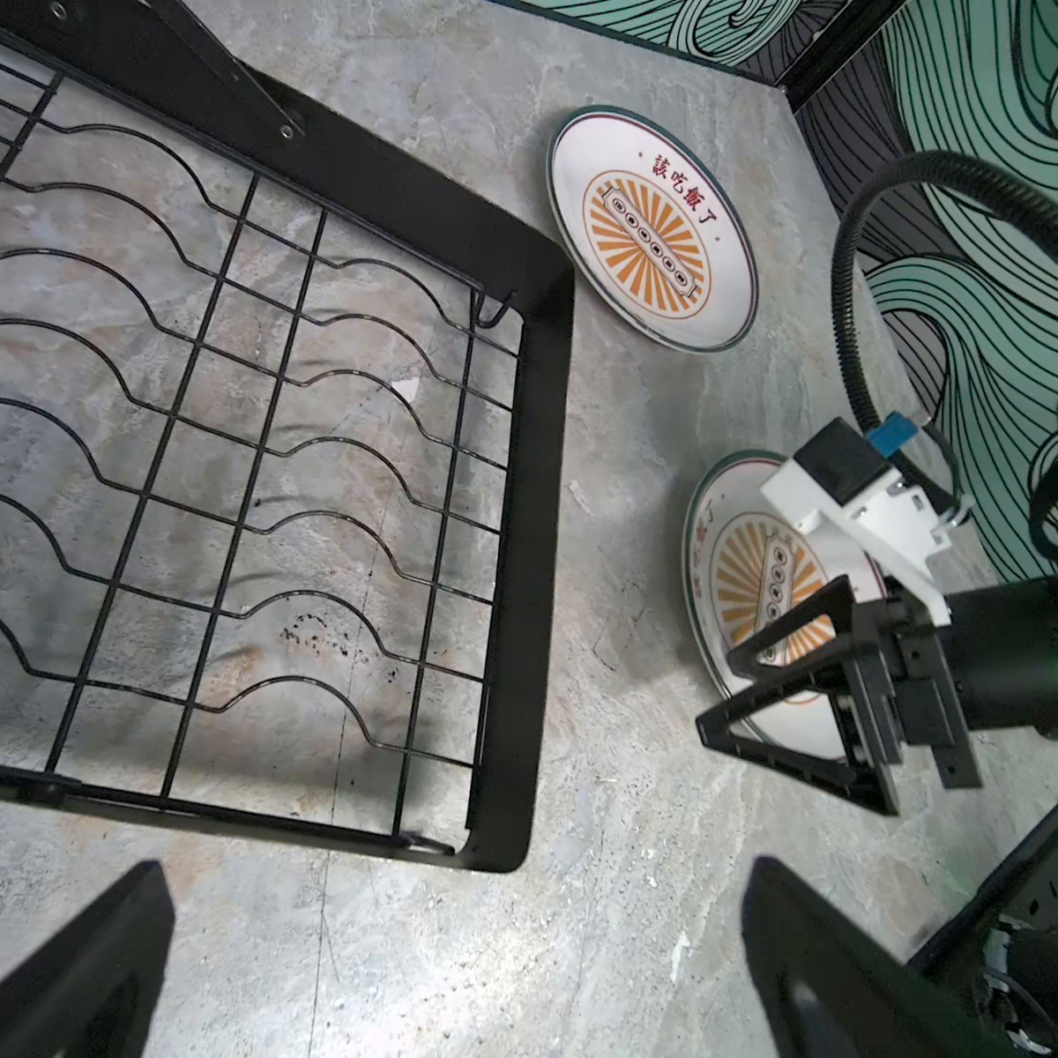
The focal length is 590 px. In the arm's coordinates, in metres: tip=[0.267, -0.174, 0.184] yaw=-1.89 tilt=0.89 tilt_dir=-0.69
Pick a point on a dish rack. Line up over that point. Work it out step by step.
Dish rack: at (95, 372)
Where the gripper would land: (290, 824)
Gap right in the image ~ -0.092 m
Gap up in the image ~ 0.166 m
Image right, in the arm's axes = (cos(yaw), sin(yaw)) = (cos(-1.89), sin(-1.89)) = (-0.314, -0.949)
Image up, in the arm's axes = (-sin(yaw), cos(yaw)) = (0.949, -0.314)
Move = gap right * image right + gap up * image up = -0.092 * (-0.314, -0.949) + 0.166 * (0.949, -0.314) = (0.186, 0.035) m
Target = tip + move = (0.267, -0.174) + (0.186, 0.035) = (0.453, -0.139) m
Length of the move = sqrt(0.186**2 + 0.035**2) = 0.189 m
Already lined up (within 0.02 m)? 0.189 >= 0.02, so no
